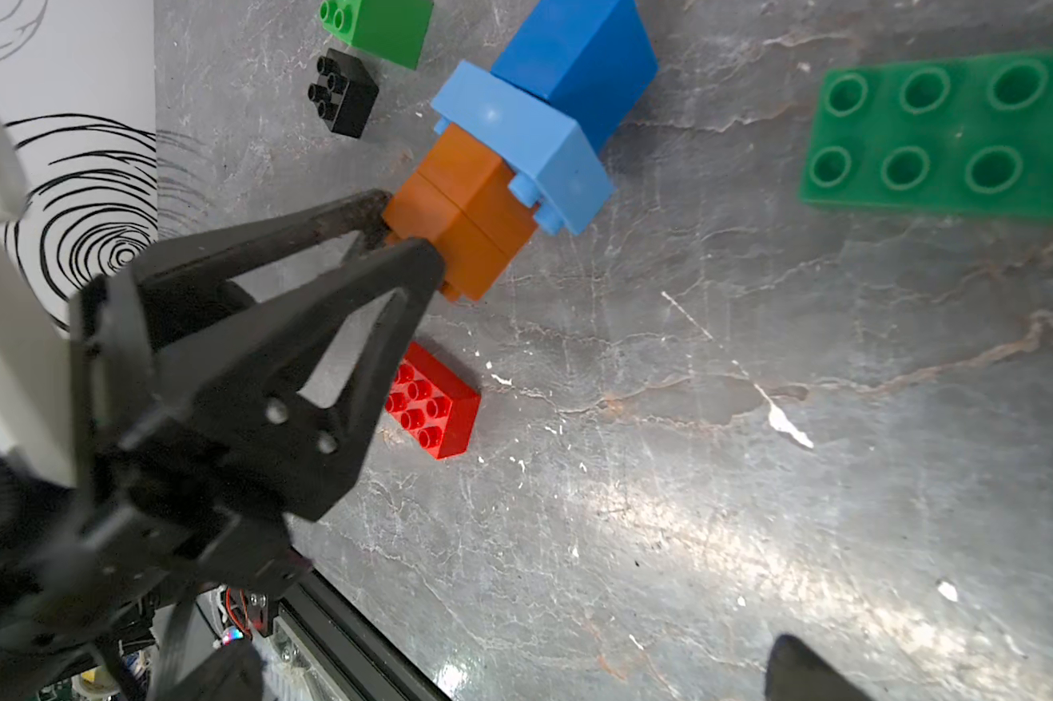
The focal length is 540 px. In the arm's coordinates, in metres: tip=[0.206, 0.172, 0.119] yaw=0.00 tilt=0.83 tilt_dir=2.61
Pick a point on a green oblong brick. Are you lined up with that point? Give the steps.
Green oblong brick: pixel (991, 129)
Spot straight below the gripper: (754, 501)
Error right in the picture ≈ 0.054 m
Error up in the picture ≈ 0.096 m
Picture right, in the arm's axes = (cos(yaw), sin(yaw)) = (cos(0.00), sin(0.00)) = (1.000, 0.000)
Picture up, in the arm's axes = (-sin(yaw), cos(yaw)) = (0.000, 1.000)
Move = error right · picture right + error up · picture up = 0.054 · (1.000, 0.000) + 0.096 · (0.000, 1.000) = (0.054, 0.096) m
Target = tip + move = (0.206, 0.172) + (0.054, 0.096) = (0.260, 0.268) m
Length of the move = √(0.054² + 0.096²) = 0.110 m
Lined up (within 0.02 m)? 0.110 ≥ 0.02, so no
